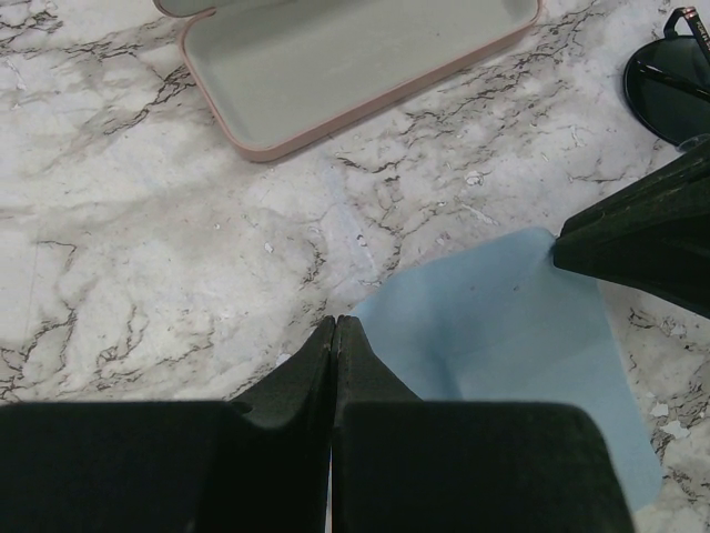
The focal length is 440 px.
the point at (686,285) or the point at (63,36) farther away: the point at (63,36)
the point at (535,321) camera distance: 19.3 centimeters
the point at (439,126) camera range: 20.5 centimeters
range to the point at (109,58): 19.3 centimeters
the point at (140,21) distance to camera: 19.7 centimeters
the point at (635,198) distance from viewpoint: 12.7 centimeters
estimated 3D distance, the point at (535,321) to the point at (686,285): 6.9 centimeters
